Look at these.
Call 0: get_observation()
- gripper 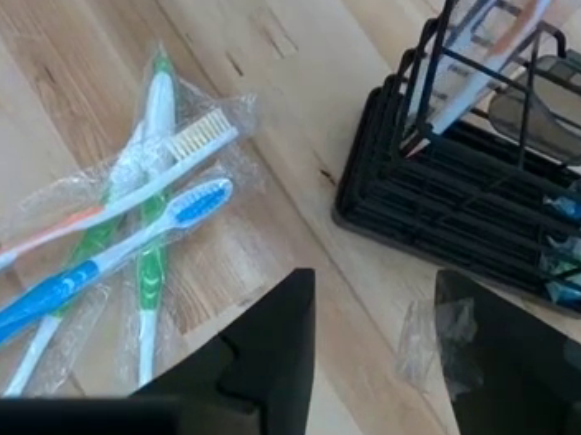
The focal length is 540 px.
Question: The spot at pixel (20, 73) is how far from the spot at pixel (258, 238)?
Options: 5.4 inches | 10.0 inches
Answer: 5.4 inches

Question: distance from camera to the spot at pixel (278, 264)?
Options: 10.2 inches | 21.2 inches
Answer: 10.2 inches

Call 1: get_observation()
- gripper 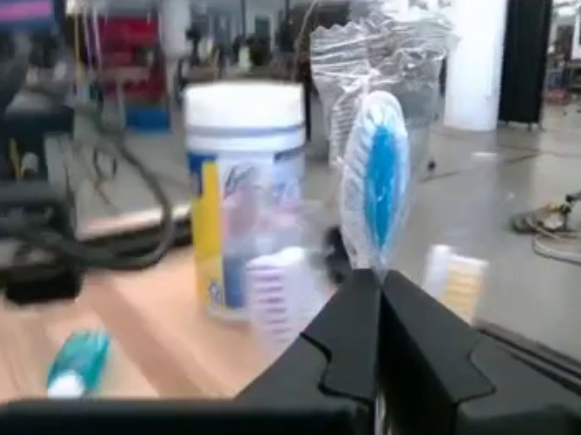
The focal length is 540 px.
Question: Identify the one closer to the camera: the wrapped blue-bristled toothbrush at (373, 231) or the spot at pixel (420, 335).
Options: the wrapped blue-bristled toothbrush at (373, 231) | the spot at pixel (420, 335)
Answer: the spot at pixel (420, 335)

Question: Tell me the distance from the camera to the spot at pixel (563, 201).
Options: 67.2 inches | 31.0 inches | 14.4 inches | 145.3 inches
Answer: 145.3 inches

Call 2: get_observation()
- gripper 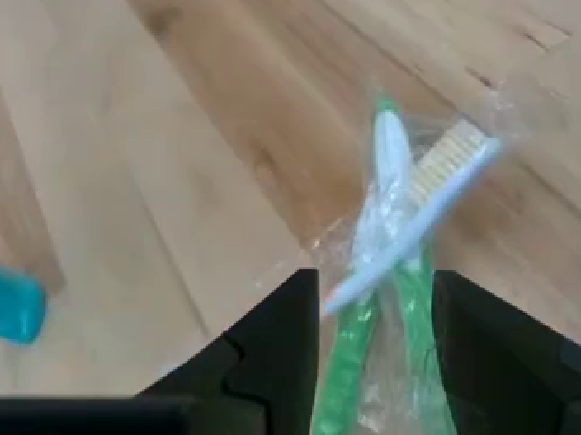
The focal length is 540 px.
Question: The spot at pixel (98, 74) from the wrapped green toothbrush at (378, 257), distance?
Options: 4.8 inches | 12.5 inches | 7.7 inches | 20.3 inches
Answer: 7.7 inches

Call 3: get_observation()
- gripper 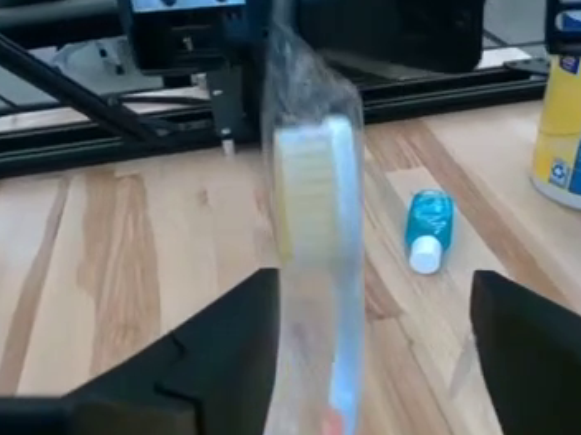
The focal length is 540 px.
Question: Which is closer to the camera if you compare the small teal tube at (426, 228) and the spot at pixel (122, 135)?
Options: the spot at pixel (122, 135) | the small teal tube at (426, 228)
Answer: the small teal tube at (426, 228)

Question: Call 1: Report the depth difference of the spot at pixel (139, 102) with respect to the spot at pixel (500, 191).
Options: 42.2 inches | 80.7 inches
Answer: 80.7 inches

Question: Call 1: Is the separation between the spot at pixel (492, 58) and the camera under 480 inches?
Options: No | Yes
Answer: Yes

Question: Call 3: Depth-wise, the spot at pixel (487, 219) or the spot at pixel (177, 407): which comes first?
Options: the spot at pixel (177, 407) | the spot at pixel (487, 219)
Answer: the spot at pixel (177, 407)

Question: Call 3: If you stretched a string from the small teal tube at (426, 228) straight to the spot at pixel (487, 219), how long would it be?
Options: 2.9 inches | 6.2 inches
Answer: 2.9 inches

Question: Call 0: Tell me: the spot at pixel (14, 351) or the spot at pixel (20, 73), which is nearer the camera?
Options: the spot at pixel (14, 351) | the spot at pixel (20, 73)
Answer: the spot at pixel (14, 351)

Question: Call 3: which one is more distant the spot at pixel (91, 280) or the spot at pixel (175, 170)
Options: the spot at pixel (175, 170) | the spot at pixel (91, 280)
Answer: the spot at pixel (175, 170)

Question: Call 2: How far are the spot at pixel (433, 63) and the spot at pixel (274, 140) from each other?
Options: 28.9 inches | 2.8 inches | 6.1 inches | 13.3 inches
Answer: 2.8 inches

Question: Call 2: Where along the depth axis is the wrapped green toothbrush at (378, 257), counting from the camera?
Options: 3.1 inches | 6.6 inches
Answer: 6.6 inches

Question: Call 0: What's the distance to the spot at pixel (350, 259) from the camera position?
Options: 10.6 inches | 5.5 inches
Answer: 10.6 inches

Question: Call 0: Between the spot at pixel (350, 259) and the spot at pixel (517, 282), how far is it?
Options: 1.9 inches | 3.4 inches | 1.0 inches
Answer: 3.4 inches

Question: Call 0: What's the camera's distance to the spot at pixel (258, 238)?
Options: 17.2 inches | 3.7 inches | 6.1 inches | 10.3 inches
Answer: 10.3 inches

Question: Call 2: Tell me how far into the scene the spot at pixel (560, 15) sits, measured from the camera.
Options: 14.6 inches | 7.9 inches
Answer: 7.9 inches

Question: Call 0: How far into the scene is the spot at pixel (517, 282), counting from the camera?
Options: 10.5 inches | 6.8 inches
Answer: 10.5 inches

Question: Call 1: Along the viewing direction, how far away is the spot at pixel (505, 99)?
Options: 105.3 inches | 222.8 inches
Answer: 222.8 inches

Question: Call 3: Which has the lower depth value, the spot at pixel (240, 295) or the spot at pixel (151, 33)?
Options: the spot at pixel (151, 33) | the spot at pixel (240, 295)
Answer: the spot at pixel (240, 295)

